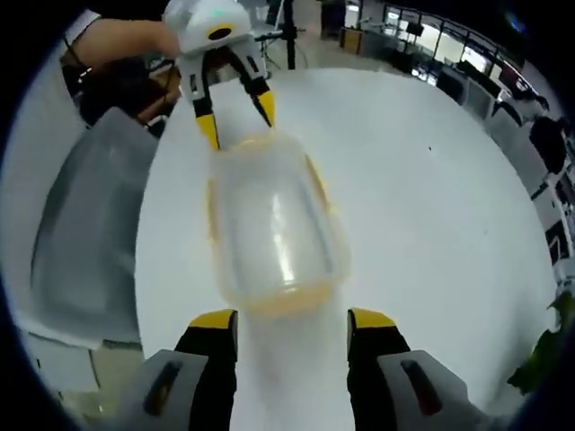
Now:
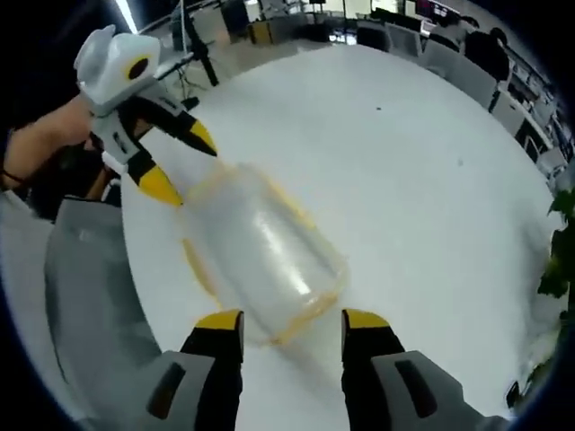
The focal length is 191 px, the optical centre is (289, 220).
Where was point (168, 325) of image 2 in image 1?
[155, 250]
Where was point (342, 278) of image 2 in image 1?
[335, 275]
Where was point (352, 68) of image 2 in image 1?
[421, 104]
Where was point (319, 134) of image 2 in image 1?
[368, 145]
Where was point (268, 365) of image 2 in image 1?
hidden
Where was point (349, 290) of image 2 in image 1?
[337, 289]
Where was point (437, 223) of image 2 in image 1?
[442, 268]
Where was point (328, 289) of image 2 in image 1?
[317, 279]
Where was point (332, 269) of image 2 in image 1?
[330, 263]
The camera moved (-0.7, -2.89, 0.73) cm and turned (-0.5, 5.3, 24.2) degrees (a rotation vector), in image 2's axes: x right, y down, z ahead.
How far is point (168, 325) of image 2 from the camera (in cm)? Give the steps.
In image 1: (155, 250)
Lens distortion: too large to triangulate
Depth ≈ 20.2 cm
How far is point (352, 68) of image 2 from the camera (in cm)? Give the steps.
In image 1: (421, 104)
Lens distortion: too large to triangulate
Depth ≈ 44.9 cm
